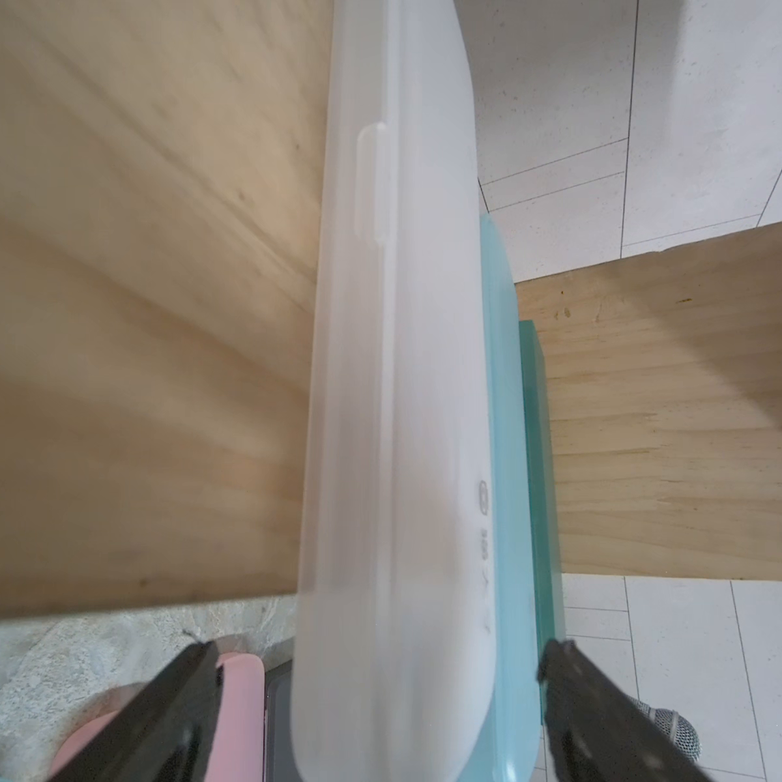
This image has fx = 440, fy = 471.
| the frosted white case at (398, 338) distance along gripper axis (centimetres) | 2.1 |
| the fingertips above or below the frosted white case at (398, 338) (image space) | below |
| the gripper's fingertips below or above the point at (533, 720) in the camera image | above |
